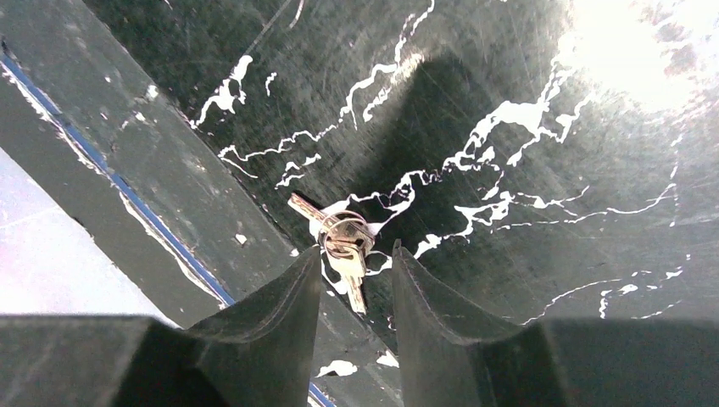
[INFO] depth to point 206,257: 19.7cm.
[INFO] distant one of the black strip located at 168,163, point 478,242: The black strip located at 168,163.
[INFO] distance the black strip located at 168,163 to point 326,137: 8.7cm.
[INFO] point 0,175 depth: 22.3cm.
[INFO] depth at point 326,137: 14.1cm.
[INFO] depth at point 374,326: 17.8cm.
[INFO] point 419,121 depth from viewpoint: 12.7cm.
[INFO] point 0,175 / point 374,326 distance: 24.4cm.
